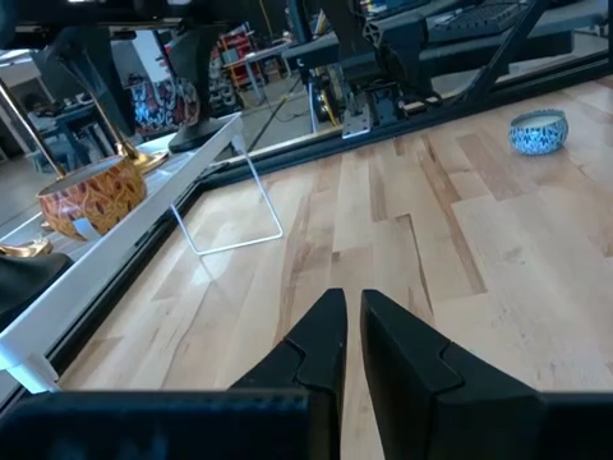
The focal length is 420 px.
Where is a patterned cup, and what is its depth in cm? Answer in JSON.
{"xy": [88, 199], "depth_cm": 24.2}
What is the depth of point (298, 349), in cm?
7.1
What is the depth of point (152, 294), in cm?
51.6
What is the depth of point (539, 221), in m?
0.383
